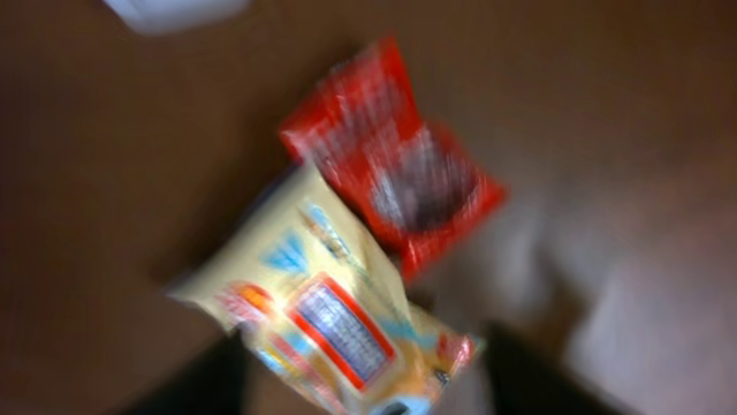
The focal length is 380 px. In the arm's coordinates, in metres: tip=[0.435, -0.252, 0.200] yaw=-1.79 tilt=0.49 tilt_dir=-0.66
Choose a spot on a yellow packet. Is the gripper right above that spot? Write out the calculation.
Yellow packet: pixel (301, 281)
Where the gripper would land: (313, 250)
Gap right in the image: about -0.009 m
Gap up in the image: about -0.024 m
Image right, in the arm's axes = (cos(yaw), sin(yaw)) = (cos(-1.79), sin(-1.79)) = (-0.217, -0.976)
Image up, in the arm's axes = (-sin(yaw), cos(yaw)) = (0.976, -0.217)
Move = gap right * image right + gap up * image up = -0.009 * (-0.217, -0.976) + (-0.024) * (0.976, -0.217) = (-0.021, 0.014) m
Goal = tip + move = (0.435, -0.252) + (-0.021, 0.014) = (0.414, -0.238) m
Distance to move = sqrt((-0.021)^2 + 0.014^2) = 0.025 m
Lined up (within 0.02 m)? 0.025 >= 0.02, so no
